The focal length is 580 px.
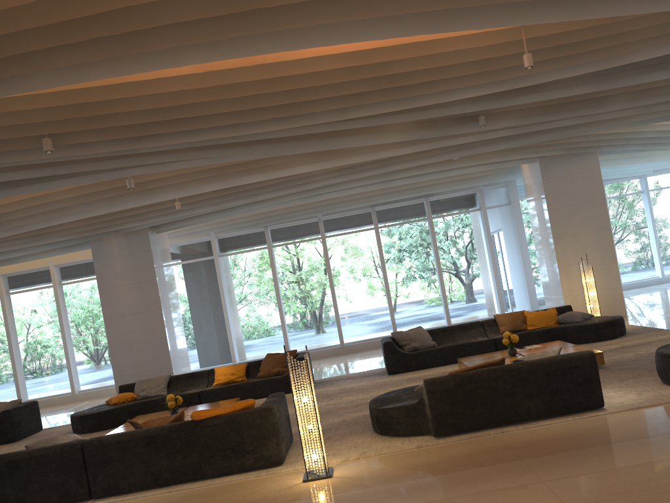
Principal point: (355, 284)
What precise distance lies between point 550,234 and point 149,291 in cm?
854

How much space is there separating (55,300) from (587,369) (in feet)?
43.9

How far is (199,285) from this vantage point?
1486 centimetres

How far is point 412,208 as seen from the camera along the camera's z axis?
14.9 meters

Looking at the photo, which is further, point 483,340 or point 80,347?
point 80,347

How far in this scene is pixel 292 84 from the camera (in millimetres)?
6092

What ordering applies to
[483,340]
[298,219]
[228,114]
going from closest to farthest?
[228,114] → [483,340] → [298,219]

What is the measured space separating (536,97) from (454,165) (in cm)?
373

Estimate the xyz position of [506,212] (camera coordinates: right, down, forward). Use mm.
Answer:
(3866, -1854, 14855)

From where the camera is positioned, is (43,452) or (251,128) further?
(251,128)

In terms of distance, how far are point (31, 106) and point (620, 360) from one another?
7.48m

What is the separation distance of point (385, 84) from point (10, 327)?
12762 millimetres

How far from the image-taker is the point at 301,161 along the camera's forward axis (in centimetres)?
898

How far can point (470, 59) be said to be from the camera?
6.21m

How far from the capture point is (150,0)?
13.0 ft

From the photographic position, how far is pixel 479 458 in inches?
190

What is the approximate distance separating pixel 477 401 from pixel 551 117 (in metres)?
4.91

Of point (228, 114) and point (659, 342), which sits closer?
point (228, 114)

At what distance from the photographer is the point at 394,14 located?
444cm

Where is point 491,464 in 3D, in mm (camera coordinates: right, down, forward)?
(1089, 1431, 4628)

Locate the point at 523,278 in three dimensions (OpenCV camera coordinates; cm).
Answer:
(430, -16, 1483)

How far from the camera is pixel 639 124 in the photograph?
10146 millimetres

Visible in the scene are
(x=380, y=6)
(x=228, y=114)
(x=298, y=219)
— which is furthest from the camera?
(x=298, y=219)
